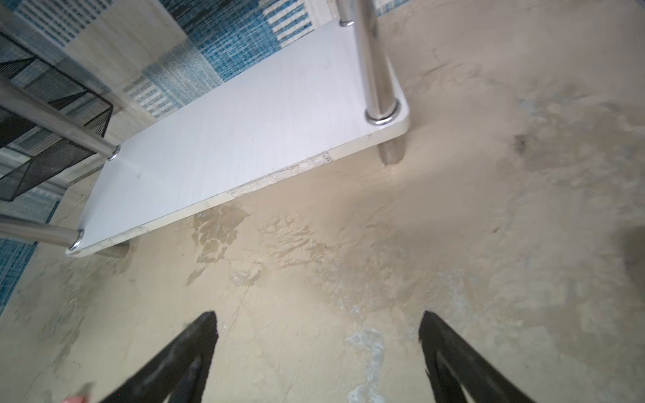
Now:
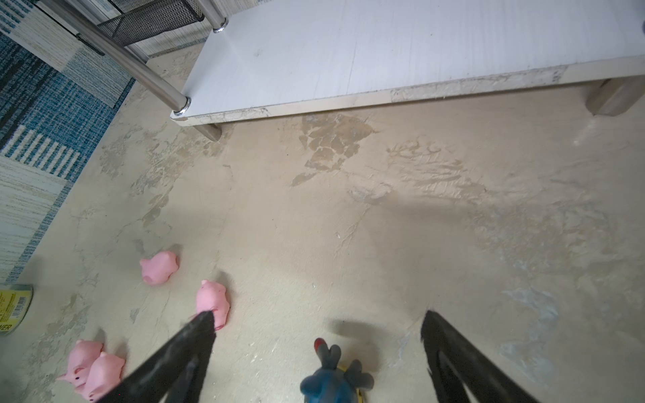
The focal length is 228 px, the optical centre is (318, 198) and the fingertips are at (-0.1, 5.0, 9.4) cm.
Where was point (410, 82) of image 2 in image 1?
[238, 183]
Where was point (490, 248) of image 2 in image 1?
[333, 300]
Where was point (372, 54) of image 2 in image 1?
[216, 162]
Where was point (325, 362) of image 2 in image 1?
out of view
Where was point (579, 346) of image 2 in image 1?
[399, 373]
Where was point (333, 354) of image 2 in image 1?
out of view
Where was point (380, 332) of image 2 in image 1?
out of view
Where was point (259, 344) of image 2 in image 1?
out of view
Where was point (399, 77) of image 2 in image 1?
[232, 179]
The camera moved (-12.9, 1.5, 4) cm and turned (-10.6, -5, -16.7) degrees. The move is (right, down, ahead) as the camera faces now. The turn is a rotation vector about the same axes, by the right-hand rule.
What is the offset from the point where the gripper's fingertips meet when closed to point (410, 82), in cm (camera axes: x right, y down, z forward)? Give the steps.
In image 1: (238, 183)
Lens distortion: small
Without the rotation = (238, 183) rotated by (10.6, 5, 16.7) degrees = (271, 121)
Disparity in x = 271 − 410 = -139 px
Pixels from centre = 271 − 318 = -47 px
Depth = (focal length × move right − pixels from centre × move ahead) / disparity = (228 × (-12.9) − (-47) × 4) / (-139) = (-2941.2 − (-188)) / (-139) = -2753.2 / (-139) = 19.8 cm
Right of the camera ≈ 8.0 cm
Down from the camera ≈ -9.4 cm
From the fingertips = (right, down, depth) − fingertips = (8.0, -9.4, 19.8) − (-0.1, 5.0, 9.4) = (8.1, -14.4, 10.4) cm
Between the fingers? no
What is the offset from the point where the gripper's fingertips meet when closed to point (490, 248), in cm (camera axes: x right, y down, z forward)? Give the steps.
In image 1: (333, 300)
Lens distortion: small
Without the rotation = (333, 300) rotated by (10.6, 5, 16.7) degrees = (329, 256)
Disparity in x = 329 − 490 = -161 px
Pixels from centre = 329 − 318 = 11 px
Depth = (focal length × move right − pixels from centre × move ahead) / disparity = (228 × (-12.9) − 11 × 4) / (-161) = (-2941.2 − 44) / (-161) = -2985.2 / (-161) = 18.5 cm
Right of the camera ≈ 14.0 cm
Down from the camera ≈ 3.8 cm
From the fingertips = (right, down, depth) − fingertips = (14.0, 3.8, 18.5) − (-0.1, 5.0, 9.4) = (14.1, -1.2, 9.1) cm
Between the fingers? no
